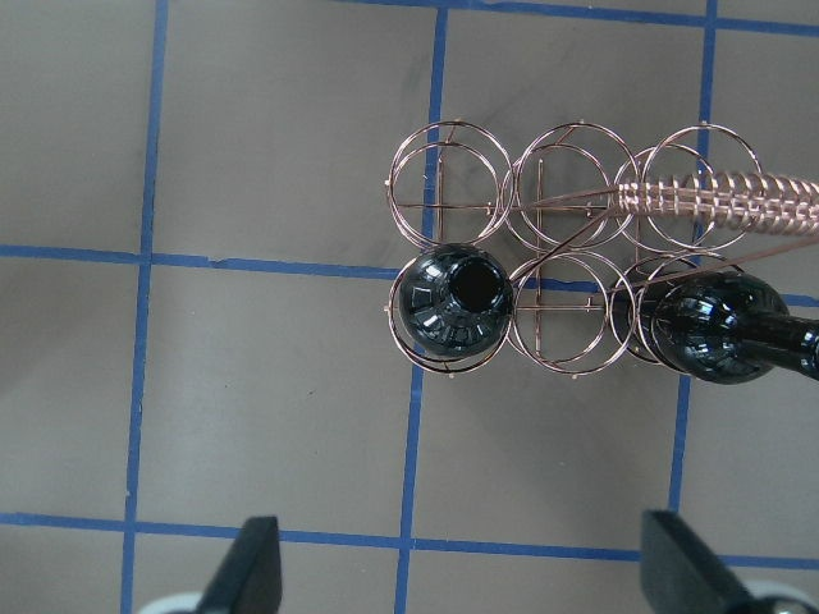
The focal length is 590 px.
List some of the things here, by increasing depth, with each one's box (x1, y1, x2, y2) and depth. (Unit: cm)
dark glass bottle: [398, 244, 513, 359], 26.6 cm
dark glass bottle: [639, 271, 819, 384], 35.1 cm

